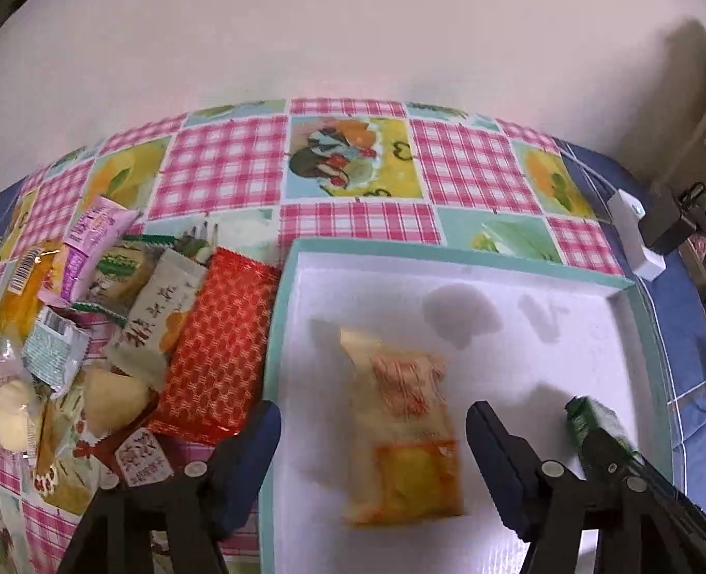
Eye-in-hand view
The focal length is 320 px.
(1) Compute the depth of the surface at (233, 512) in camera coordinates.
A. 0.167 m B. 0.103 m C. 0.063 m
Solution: C
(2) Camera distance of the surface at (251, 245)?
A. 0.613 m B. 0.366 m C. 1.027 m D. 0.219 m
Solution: D
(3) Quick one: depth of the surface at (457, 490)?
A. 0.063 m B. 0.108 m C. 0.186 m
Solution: B
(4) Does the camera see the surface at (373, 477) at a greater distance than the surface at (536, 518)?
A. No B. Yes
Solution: B
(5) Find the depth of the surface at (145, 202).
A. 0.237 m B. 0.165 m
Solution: A
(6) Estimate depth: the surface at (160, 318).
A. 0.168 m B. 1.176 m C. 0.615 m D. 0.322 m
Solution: A
